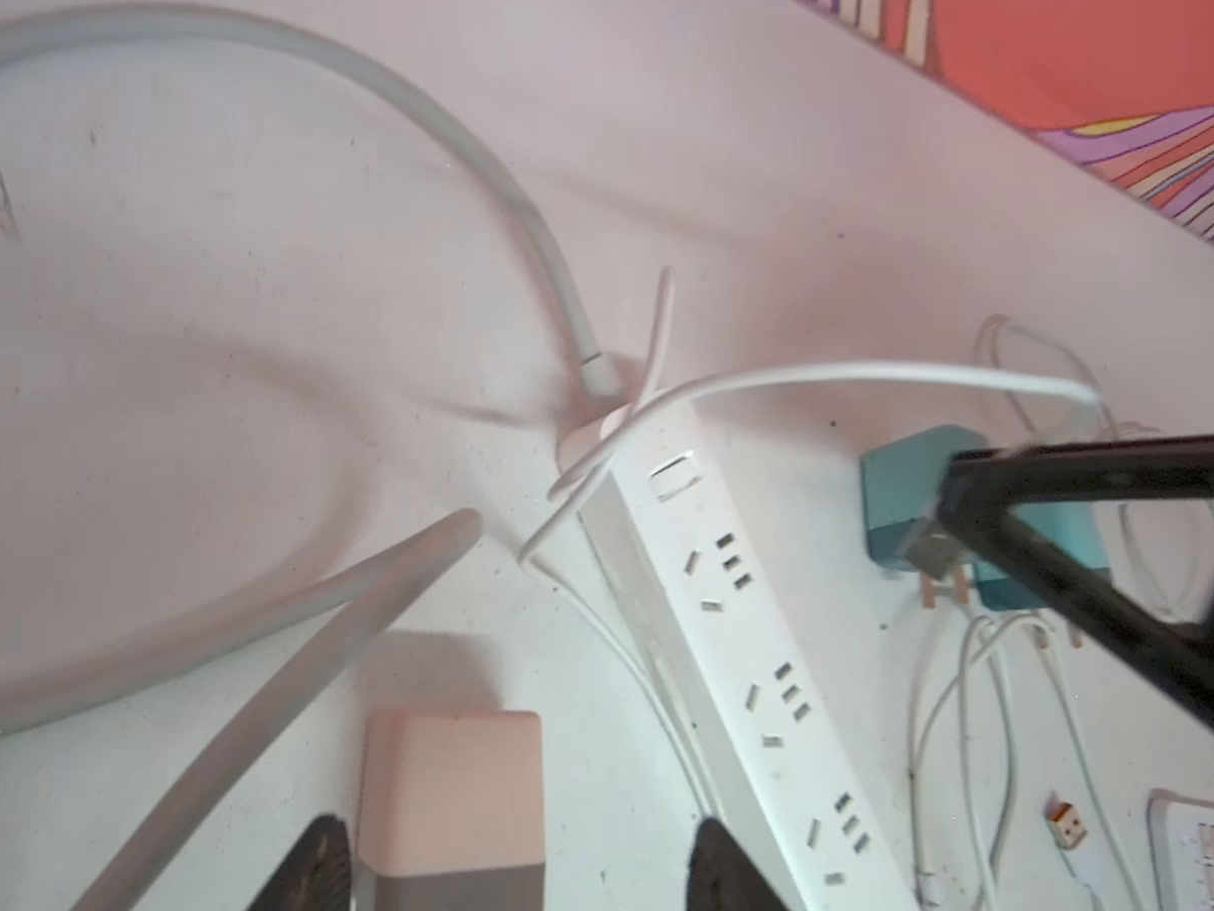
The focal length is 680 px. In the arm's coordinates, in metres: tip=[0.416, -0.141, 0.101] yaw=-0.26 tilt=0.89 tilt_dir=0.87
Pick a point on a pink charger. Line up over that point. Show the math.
Pink charger: pixel (449, 812)
Where the gripper would land: (372, 798)
Offset right in the picture ≈ 0.016 m
Offset up in the picture ≈ -0.003 m
Picture right, in the arm's axes = (cos(yaw), sin(yaw)) = (cos(-0.26), sin(-0.26)) = (0.966, -0.257)
Picture up, in the arm's axes = (-sin(yaw), cos(yaw)) = (0.257, 0.966)
Move = offset right × picture right + offset up × picture up = 0.016 × (0.966, -0.257) + (-0.003) × (0.257, 0.966) = (0.015, -0.007) m
New position = tip + move = (0.416, -0.141) + (0.015, -0.007) = (0.431, -0.148) m
Distance to move = √(0.015² + (-0.007)²) = 0.017 m
Lined up before the move (within 0.02 m)? 0.017 < 0.02, so yes
